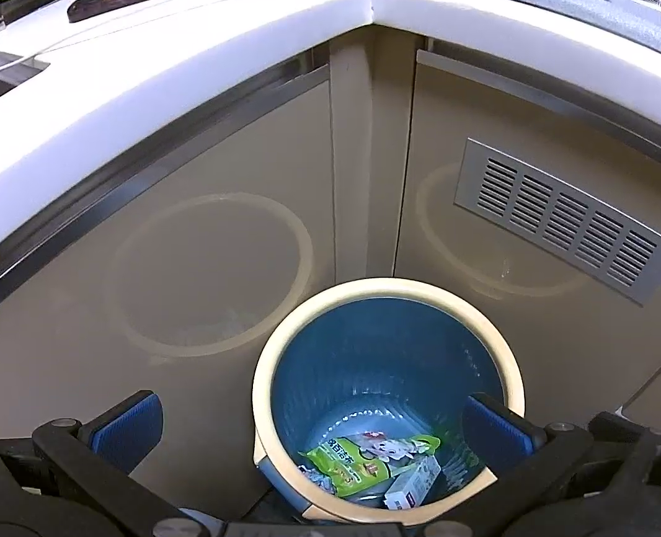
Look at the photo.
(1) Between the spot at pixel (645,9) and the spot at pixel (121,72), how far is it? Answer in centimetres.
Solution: Somewhere around 50.8 cm.
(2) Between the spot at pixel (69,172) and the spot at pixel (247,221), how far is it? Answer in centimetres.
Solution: Somewhere around 18.2 cm.
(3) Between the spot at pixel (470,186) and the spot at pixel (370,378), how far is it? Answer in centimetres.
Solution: Somewhere around 33.0 cm.
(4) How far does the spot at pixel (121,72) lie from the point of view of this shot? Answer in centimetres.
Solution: Roughly 23.5 cm from the viewpoint.
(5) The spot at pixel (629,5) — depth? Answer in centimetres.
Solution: I'd estimate 34.3 cm.
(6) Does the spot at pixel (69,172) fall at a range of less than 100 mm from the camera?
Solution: no
